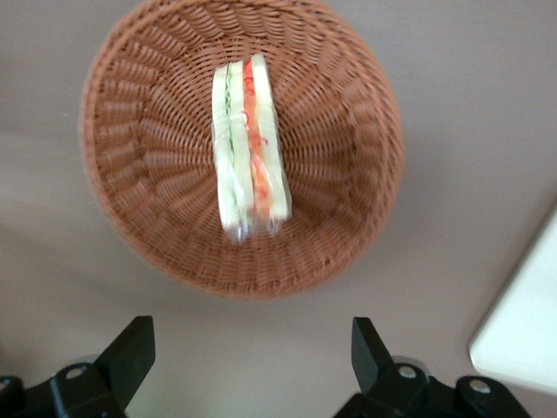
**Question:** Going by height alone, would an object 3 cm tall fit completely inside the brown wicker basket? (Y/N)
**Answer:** Y

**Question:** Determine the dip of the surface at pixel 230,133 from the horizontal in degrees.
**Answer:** 41

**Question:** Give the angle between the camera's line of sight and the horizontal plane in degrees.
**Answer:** 68

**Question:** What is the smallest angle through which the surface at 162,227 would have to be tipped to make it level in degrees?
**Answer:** 52

